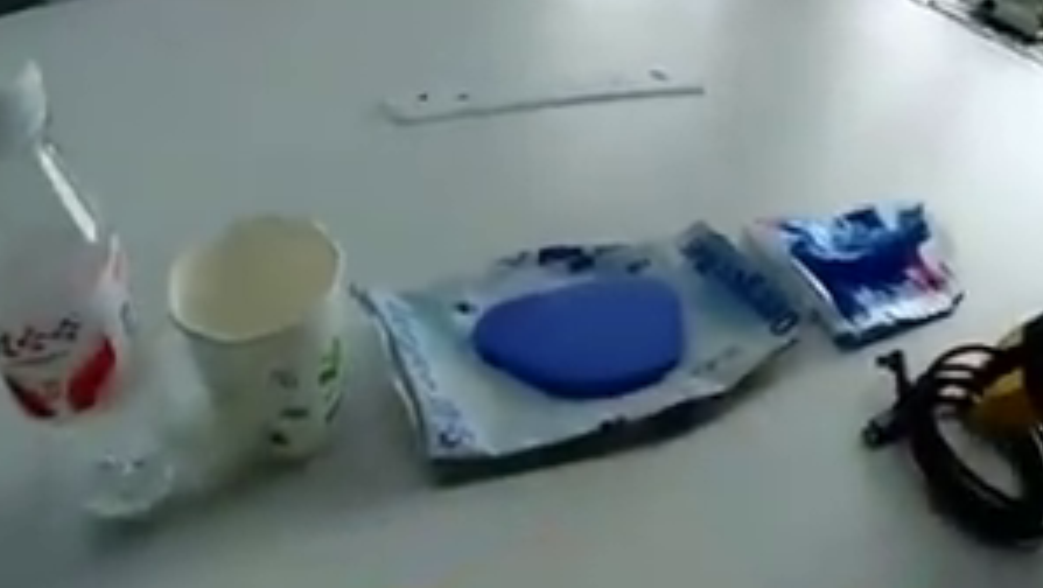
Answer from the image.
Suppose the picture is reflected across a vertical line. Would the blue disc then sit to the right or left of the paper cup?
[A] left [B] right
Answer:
A
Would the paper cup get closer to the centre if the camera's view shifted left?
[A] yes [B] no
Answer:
A
